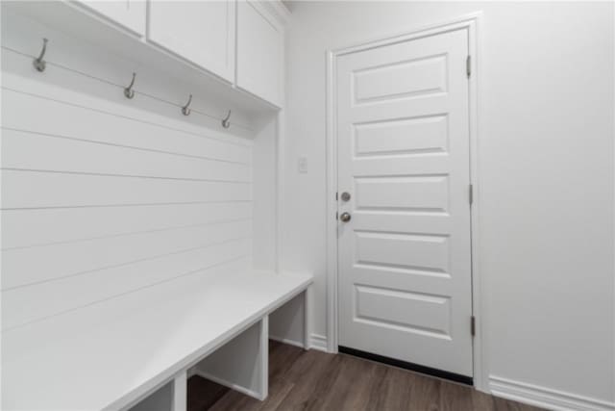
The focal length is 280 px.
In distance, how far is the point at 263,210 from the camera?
213 cm

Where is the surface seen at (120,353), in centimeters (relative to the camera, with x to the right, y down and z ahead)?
(-65, 52, 97)

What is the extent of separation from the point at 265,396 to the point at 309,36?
2.33m

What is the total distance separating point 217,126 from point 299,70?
757 mm

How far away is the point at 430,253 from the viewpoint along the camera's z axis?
65.8 inches

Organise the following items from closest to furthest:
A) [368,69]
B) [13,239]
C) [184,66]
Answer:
1. [13,239]
2. [184,66]
3. [368,69]

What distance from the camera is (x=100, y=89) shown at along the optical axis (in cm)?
120

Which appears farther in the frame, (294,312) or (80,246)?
(294,312)

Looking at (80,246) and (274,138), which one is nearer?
(80,246)

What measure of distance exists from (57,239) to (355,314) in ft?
5.38

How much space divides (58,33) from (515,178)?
85.7 inches

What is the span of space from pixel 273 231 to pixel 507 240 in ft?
4.81

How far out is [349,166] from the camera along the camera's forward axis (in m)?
1.90

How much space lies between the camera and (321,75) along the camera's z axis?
1994 millimetres

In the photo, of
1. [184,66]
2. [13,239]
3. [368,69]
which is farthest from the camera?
[368,69]

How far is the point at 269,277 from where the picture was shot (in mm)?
1957

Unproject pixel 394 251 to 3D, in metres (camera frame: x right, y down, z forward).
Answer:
(0.55, 0.29, 1.76)

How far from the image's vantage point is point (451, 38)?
1625mm

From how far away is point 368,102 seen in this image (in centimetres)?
184

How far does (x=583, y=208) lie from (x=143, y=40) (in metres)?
2.15

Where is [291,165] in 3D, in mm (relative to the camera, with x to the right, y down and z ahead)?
(-119, -304, 2096)

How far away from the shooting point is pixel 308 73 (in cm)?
204
